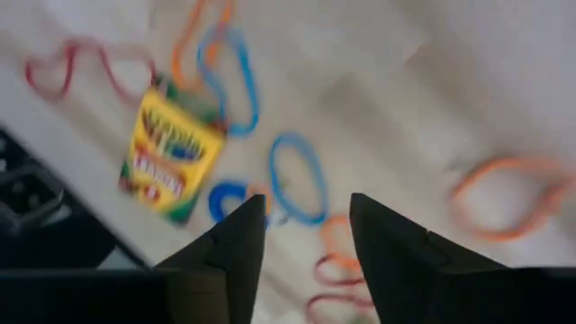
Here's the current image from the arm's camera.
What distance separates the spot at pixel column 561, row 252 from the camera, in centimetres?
about 19.5 cm
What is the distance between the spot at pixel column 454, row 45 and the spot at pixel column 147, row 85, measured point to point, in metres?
about 0.217 m
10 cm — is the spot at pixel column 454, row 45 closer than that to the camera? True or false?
false
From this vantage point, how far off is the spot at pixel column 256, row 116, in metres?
about 0.217 m
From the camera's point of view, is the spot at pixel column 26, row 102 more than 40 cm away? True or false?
false
